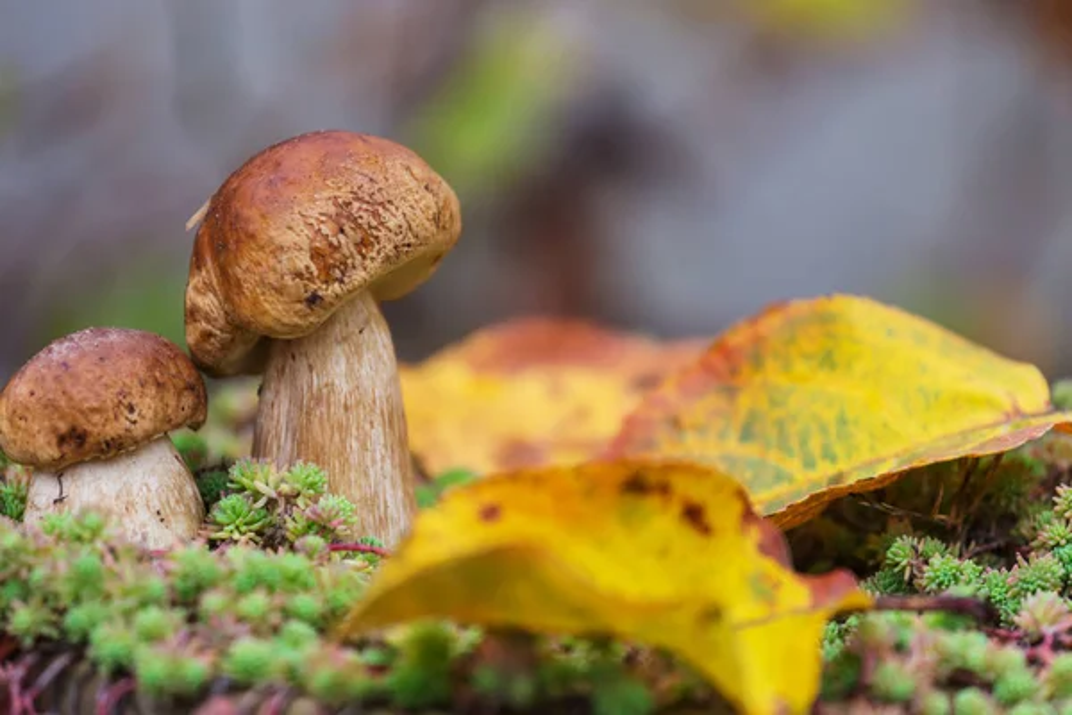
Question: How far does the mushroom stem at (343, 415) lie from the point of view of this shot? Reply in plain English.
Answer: Approximately 41.6 cm.

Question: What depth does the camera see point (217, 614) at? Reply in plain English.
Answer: Roughly 32.4 cm.

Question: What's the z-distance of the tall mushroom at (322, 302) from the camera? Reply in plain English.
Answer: Roughly 38.1 cm.

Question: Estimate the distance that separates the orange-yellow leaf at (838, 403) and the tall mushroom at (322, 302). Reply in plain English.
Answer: Around 12.9 cm.

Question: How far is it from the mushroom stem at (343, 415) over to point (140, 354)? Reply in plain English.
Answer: 6.0 cm

